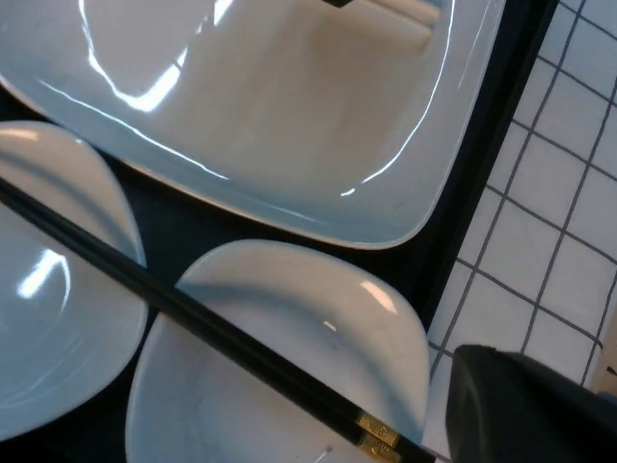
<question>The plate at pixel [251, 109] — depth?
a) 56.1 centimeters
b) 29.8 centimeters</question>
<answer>b</answer>
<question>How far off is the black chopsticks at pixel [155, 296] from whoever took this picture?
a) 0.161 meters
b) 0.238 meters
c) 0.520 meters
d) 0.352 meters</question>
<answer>b</answer>
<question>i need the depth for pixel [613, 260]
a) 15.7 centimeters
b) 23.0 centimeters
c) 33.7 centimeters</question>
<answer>c</answer>
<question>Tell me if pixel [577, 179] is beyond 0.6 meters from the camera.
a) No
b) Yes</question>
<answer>a</answer>
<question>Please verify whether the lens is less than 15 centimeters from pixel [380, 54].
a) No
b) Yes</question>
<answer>a</answer>
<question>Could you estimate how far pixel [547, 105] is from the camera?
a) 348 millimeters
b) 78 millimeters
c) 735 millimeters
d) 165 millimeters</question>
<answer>a</answer>
